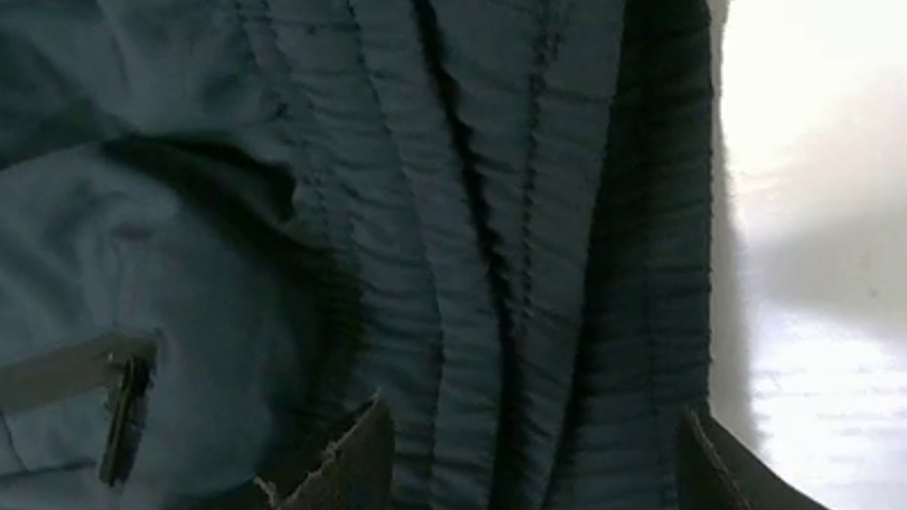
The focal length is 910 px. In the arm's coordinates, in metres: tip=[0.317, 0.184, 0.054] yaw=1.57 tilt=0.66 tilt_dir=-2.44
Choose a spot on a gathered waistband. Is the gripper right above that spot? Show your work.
Gathered waistband: at (504, 111)
Spot straight below the gripper: (641, 329)
Offset right in the picture: about -0.027 m
Offset up in the picture: about 0.043 m
Picture right, in the arm's axes = (cos(yaw), sin(yaw)) = (cos(1.57), sin(1.57)) = (0.001, 1.000)
Picture up, in the arm's axes = (-sin(yaw), cos(yaw)) = (-1.000, 0.001)
Move = offset right * picture right + offset up * picture up = -0.027 * (0.001, 1.000) + 0.043 * (-1.000, 0.001) = (-0.043, -0.027) m
Target = tip + move = (0.317, 0.184) + (-0.043, -0.027) = (0.274, 0.157) m
Length of the move = sqrt((-0.043)^2 + (-0.027)^2) = 0.051 m
Lined up (within 0.02 m)? 0.051 >= 0.02, so no
